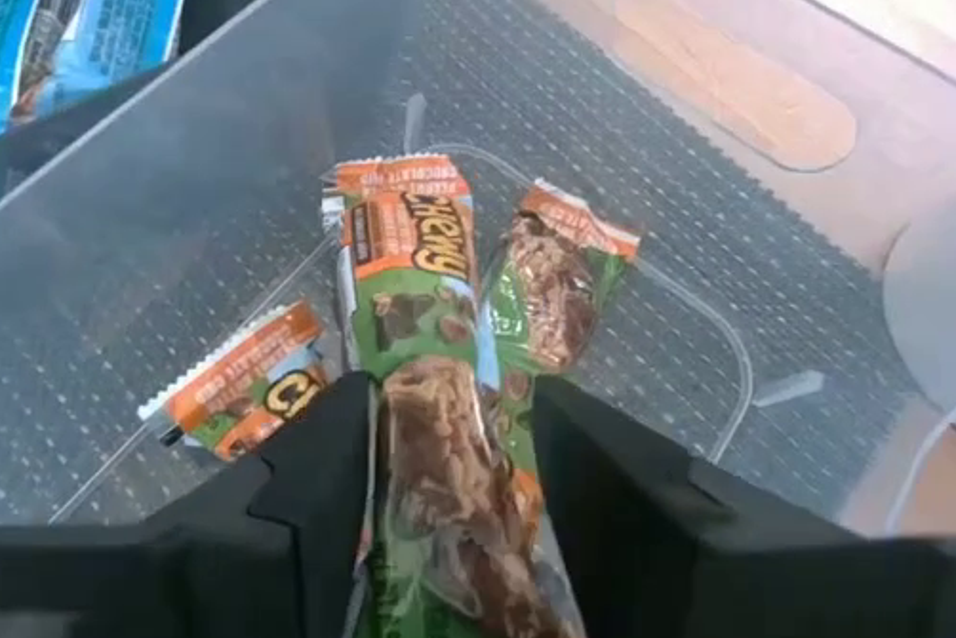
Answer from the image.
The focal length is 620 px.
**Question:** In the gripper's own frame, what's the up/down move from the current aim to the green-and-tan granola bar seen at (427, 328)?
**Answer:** Up 0.5 inches

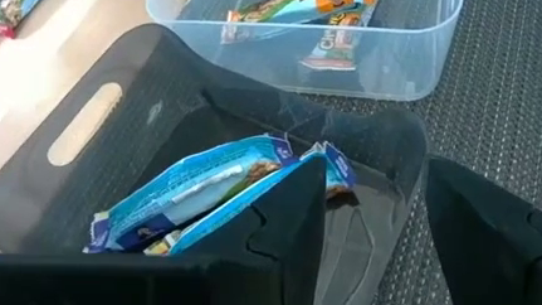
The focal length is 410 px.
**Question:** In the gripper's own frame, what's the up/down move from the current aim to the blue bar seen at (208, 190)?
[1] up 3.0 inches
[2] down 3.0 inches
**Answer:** 2

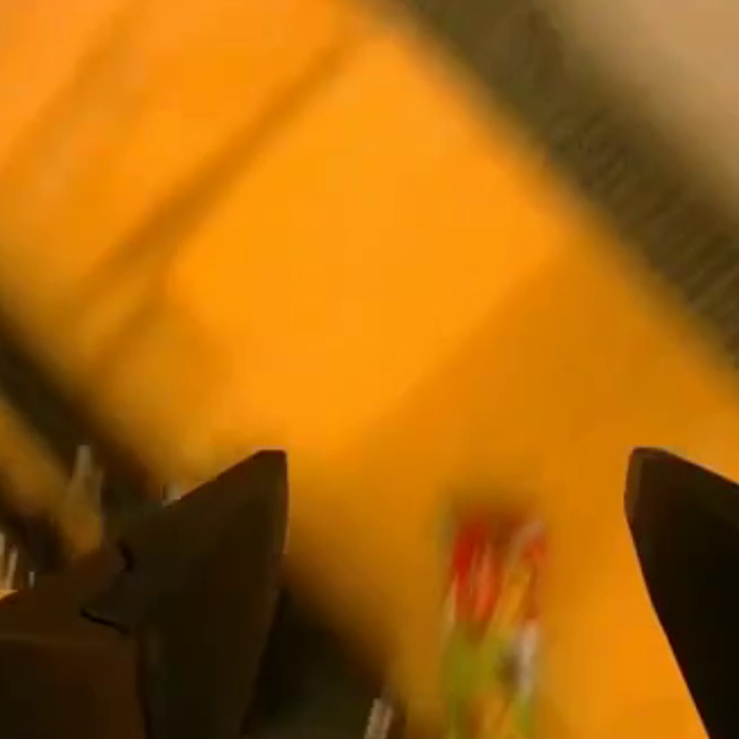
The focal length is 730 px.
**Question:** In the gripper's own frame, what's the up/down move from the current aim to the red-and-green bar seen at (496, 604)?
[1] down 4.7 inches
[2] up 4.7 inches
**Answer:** 1

